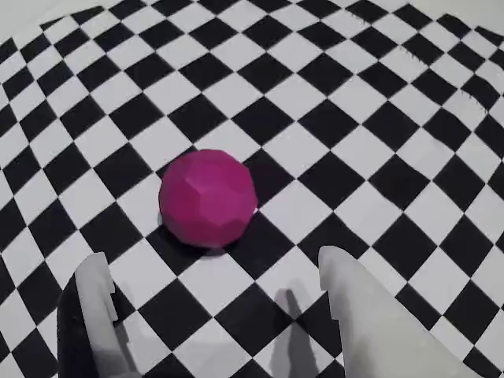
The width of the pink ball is 0.032 meters.
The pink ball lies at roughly 0.131 meters from the camera.
